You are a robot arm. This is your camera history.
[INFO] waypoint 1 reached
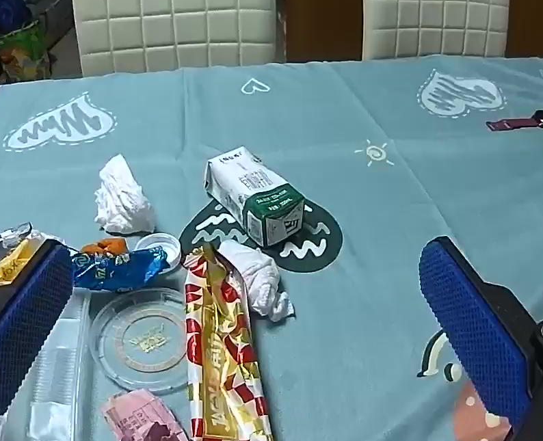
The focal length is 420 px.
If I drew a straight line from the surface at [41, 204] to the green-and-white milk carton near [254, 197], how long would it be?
About 9.3 inches.
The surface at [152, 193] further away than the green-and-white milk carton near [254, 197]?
Yes.
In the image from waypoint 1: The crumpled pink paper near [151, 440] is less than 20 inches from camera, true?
Yes.
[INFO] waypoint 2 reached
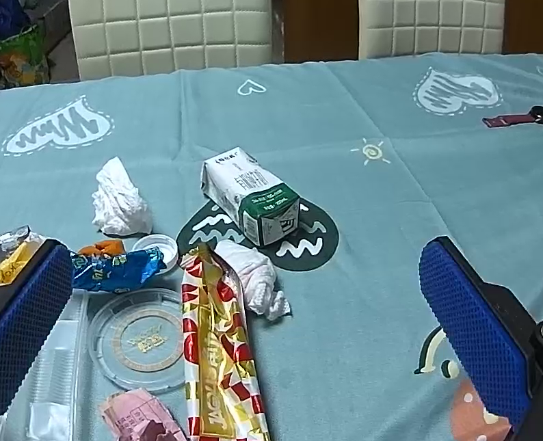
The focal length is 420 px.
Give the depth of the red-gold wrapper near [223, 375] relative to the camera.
About 10.5 inches.
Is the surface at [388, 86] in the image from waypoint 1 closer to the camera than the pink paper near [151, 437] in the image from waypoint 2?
No.
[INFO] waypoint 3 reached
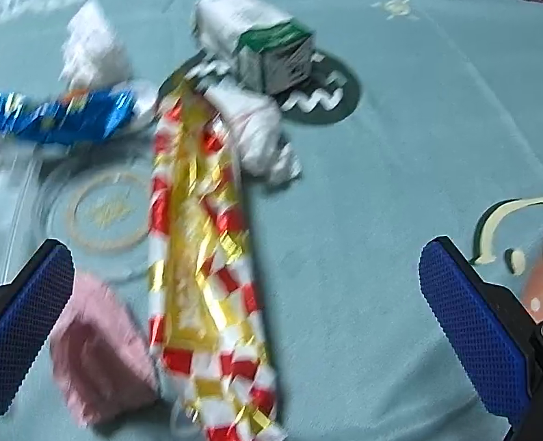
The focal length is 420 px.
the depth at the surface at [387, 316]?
About 7.5 inches.
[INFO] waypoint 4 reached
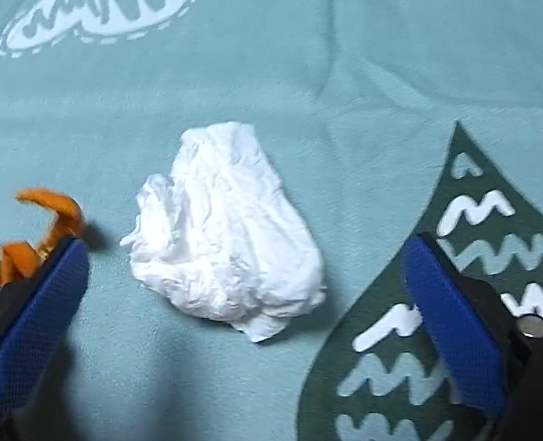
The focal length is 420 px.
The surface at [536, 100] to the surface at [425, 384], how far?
About 6.2 inches.
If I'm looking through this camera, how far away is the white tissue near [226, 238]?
About 5.5 inches.
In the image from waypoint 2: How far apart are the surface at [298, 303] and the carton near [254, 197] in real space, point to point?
About 3.9 inches.
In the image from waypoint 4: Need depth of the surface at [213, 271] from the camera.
About 5.5 inches.
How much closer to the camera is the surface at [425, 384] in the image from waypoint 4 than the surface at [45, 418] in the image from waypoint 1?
4.1 inches.
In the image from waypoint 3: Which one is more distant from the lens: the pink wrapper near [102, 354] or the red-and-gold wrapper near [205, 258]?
The red-and-gold wrapper.
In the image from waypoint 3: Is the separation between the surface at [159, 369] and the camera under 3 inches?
No.
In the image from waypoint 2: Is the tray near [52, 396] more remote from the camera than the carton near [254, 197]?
No.
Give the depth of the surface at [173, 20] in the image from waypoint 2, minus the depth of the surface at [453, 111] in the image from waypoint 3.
17.4 inches.
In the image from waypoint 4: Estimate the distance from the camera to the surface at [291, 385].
About 5.7 inches.
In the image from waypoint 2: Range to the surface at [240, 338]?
About 10.8 inches.
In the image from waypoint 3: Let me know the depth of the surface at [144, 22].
About 13.9 inches.
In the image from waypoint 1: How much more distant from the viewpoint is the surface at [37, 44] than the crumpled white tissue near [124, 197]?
About 75.7 inches.
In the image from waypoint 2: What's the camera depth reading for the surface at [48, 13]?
About 106.5 inches.
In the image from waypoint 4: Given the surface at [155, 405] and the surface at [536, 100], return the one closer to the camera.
The surface at [155, 405].
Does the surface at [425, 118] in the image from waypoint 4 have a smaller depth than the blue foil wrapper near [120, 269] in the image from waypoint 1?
Yes.
